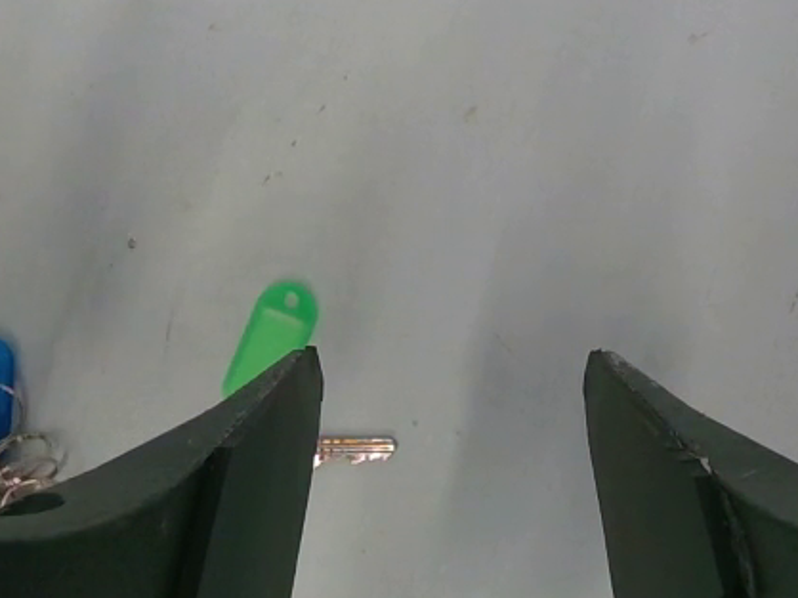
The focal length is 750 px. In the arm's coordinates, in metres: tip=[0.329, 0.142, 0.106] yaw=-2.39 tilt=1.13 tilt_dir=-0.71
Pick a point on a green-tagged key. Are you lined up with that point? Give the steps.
Green-tagged key: at (281, 325)
Going straight down, the gripper lands at: (517, 399)
Error right in the picture: about -0.080 m
Error up in the picture: about 0.026 m
Picture right, in the arm's axes = (cos(yaw), sin(yaw)) = (cos(-2.39), sin(-2.39)) = (-0.731, -0.683)
Picture up, in the arm's axes = (-sin(yaw), cos(yaw)) = (0.683, -0.731)
Move = error right * picture right + error up * picture up = -0.080 * (-0.731, -0.683) + 0.026 * (0.683, -0.731) = (0.076, 0.036) m
Target = tip + move = (0.329, 0.142) + (0.076, 0.036) = (0.405, 0.178) m
Distance to move = sqrt(0.076^2 + 0.036^2) = 0.084 m
Lined up (within 0.02 m)? 0.084 >= 0.02, so no
